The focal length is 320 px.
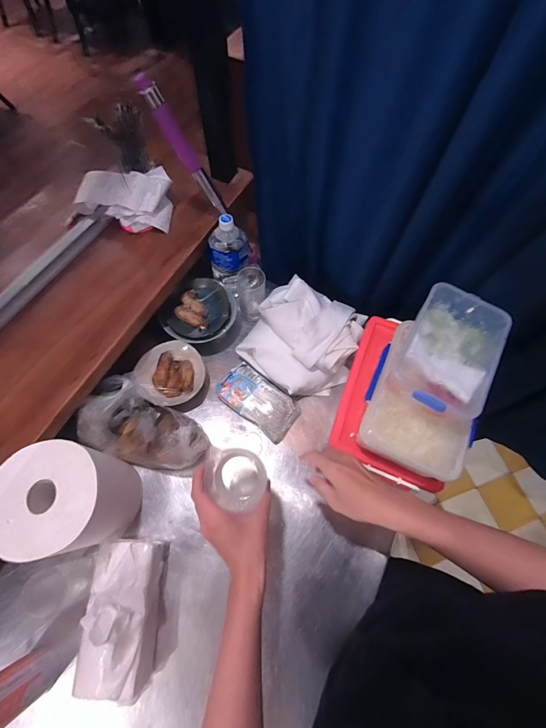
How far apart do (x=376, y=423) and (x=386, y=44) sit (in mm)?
592

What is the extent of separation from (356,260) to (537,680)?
78.2 centimetres

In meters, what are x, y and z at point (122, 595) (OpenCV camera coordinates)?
(-0.242, 0.372, 0.510)

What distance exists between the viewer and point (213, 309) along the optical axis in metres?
0.740

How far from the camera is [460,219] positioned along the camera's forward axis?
627 millimetres

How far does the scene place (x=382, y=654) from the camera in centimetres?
35.4

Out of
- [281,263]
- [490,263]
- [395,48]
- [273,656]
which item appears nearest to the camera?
[395,48]

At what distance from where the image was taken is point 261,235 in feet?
2.795

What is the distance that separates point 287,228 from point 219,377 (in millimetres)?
429

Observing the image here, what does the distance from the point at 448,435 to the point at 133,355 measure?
24.58 inches

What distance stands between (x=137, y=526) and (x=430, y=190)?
871 millimetres

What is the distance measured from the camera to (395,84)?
0.526m

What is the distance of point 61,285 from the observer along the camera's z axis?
622mm

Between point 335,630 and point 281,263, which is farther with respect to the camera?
point 281,263

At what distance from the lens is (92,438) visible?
1.910ft

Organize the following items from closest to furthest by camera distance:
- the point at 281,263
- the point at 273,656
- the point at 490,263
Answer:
the point at 273,656, the point at 490,263, the point at 281,263

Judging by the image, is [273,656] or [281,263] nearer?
[273,656]

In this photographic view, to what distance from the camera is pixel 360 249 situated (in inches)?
31.84

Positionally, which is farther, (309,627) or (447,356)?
(309,627)

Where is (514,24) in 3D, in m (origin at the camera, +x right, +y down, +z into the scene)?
(0.300, -0.420, 0.393)

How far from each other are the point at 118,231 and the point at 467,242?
74.1 centimetres

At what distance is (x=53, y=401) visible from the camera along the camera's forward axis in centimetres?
54.4

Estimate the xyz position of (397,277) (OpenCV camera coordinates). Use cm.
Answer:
(31.6, -22.1, 80.8)
